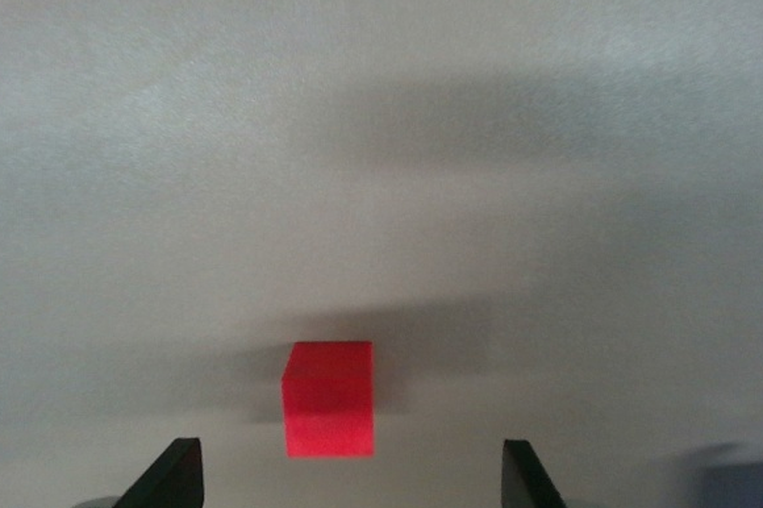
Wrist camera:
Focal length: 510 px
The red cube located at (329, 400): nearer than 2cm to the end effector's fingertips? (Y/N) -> N
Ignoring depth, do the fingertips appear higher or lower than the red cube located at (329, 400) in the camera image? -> lower
